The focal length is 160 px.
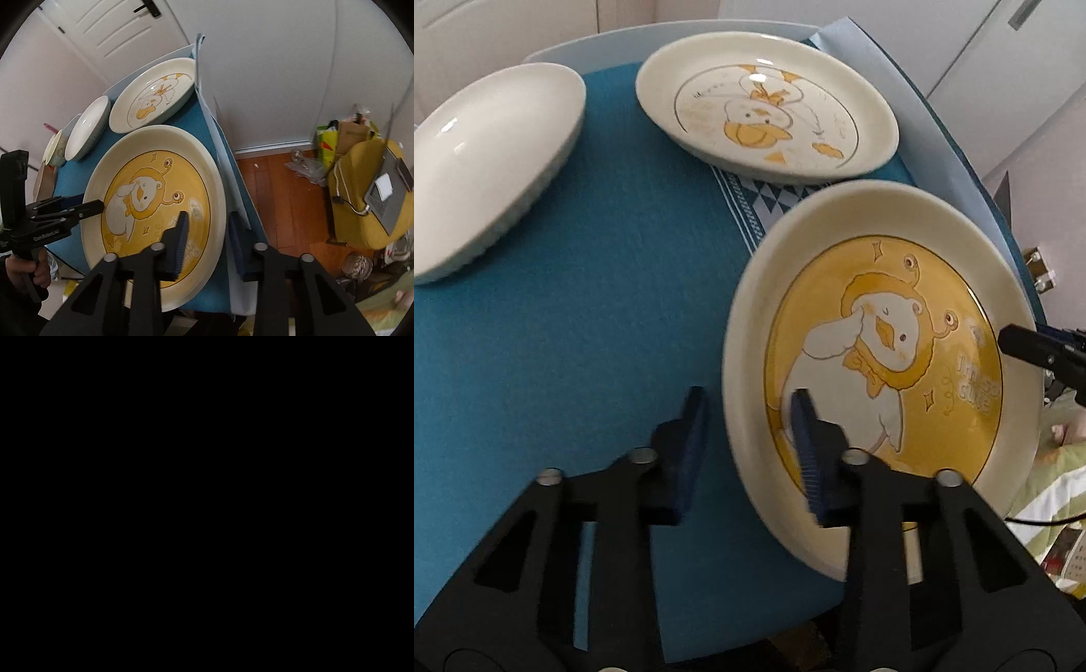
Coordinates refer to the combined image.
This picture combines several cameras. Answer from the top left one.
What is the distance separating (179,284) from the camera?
110mm

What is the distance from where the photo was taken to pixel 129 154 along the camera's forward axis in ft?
0.581

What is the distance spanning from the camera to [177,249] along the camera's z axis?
0.257 feet

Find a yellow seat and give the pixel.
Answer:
(362,194)

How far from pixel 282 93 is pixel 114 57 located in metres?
1.222

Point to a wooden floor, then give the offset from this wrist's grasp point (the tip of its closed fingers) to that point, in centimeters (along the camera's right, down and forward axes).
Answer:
(272, 194), offset (33.1, 5.8, 62.9)

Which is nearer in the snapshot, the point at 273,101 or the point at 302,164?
the point at 273,101

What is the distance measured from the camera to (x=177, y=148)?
0.155 m

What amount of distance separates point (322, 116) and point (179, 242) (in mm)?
773

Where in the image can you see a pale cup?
(58,153)

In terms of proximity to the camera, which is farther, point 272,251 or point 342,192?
point 342,192

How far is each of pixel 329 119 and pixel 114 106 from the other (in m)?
0.826

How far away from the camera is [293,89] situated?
0.452 m

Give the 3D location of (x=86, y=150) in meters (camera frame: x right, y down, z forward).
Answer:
(-0.242, -0.050, 0.248)

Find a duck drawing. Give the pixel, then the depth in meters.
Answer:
[155,95], 0.238 meters

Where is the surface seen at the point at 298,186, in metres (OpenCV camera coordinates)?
(0.470, 0.057, 0.721)

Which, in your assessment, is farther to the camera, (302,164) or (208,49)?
(302,164)

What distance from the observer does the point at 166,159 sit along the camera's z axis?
16.4 centimetres

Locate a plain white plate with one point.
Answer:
[87,131]

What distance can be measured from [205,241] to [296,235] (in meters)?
0.718

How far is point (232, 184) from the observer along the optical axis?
0.114 meters

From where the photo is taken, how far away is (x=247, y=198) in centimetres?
10.5
